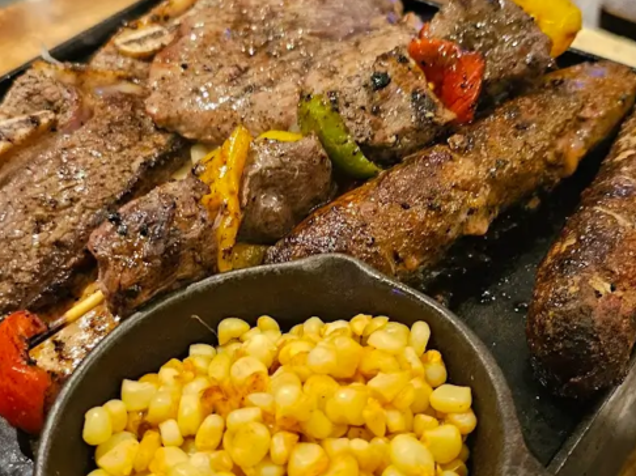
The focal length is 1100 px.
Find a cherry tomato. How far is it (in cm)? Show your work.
Pixel: (17, 374)
Edge pixels: (11, 314), (26, 432)
Size in pixels = √((26 - 11)² + (432 - 314)²) = 119 px
Physical size ≈ 4.5 cm
Depth = focal length · physical size / size in pixels = 1100 · 4.5 / 119 = 41.6 cm
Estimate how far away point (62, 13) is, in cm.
78.0
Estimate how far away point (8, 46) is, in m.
0.75
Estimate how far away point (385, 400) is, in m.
0.38
